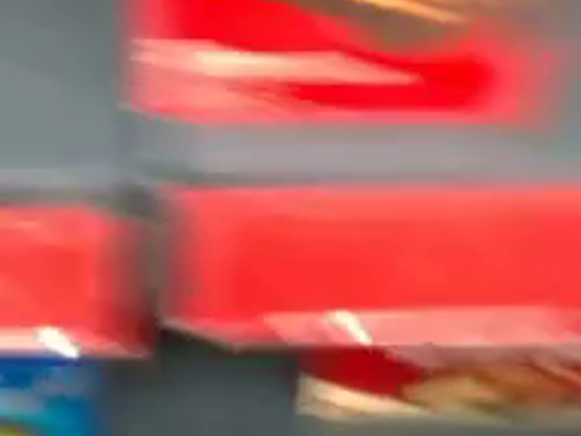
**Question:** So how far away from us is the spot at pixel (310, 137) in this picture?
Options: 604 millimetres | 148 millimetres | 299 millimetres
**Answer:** 299 millimetres

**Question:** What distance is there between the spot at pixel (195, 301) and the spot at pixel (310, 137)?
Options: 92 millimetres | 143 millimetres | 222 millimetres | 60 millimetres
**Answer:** 60 millimetres

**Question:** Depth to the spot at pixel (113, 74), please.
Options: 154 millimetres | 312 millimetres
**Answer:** 312 millimetres

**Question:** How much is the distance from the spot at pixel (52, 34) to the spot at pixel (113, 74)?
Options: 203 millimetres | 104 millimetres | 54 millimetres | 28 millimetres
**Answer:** 28 millimetres

